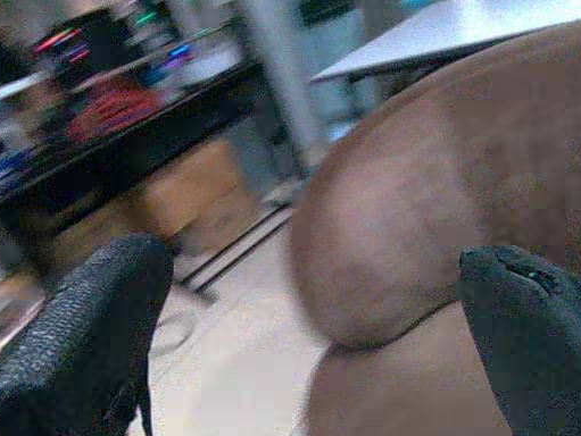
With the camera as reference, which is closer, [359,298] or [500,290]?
[500,290]

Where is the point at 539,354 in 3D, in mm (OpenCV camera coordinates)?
(40, 22, 75)

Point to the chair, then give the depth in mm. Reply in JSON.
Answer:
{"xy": [457, 204], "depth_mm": 750}

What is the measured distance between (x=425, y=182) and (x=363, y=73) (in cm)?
39.7

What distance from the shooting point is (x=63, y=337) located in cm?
6.2

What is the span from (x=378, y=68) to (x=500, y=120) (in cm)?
36.7

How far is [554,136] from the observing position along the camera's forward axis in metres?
0.68

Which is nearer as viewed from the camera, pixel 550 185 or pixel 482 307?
pixel 482 307

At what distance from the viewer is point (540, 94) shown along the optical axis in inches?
27.14

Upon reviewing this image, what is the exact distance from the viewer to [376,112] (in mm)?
803

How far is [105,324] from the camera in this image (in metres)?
0.07

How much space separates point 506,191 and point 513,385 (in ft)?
2.31

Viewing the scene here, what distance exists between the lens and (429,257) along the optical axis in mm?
763

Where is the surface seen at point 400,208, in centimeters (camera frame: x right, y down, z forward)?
(17.6, -1.5, 74.7)

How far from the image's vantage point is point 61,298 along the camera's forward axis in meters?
0.07

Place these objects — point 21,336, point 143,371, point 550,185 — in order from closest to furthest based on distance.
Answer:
point 21,336 < point 143,371 < point 550,185

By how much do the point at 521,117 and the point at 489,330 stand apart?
706 millimetres

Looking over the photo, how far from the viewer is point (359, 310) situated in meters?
0.73
